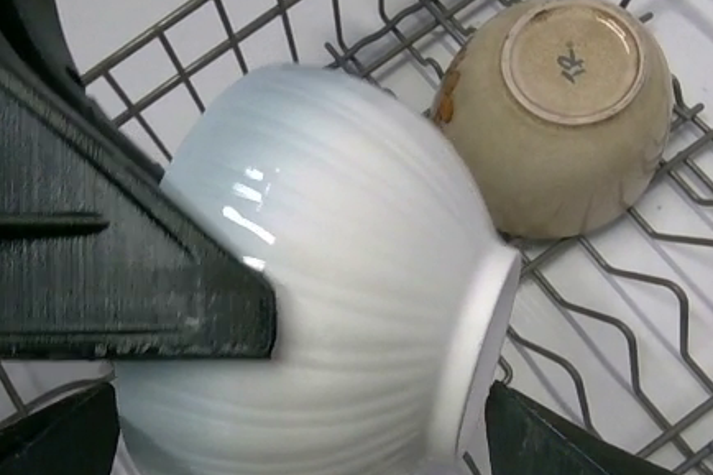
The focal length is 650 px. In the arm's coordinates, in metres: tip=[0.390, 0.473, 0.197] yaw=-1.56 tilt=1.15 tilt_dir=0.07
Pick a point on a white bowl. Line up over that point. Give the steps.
White bowl: pixel (329, 184)
Spot straight below the gripper: (298, 400)
Offset right in the image ~ 0.012 m
Offset up in the image ~ 0.035 m
Image right, in the arm's axes = (cos(yaw), sin(yaw)) = (cos(-1.56), sin(-1.56)) = (0.011, -1.000)
Image up, in the arm's axes = (-sin(yaw), cos(yaw)) = (1.000, 0.011)
Move = offset right * image right + offset up * image up = 0.012 * (0.011, -1.000) + 0.035 * (1.000, 0.011) = (0.035, -0.012) m
Target = tip + move = (0.390, 0.473) + (0.035, -0.012) = (0.425, 0.461) m
Distance to move = sqrt(0.035**2 + (-0.012)**2) = 0.037 m
Lined up before the move (within 0.02 m)? 0.037 >= 0.02, so no
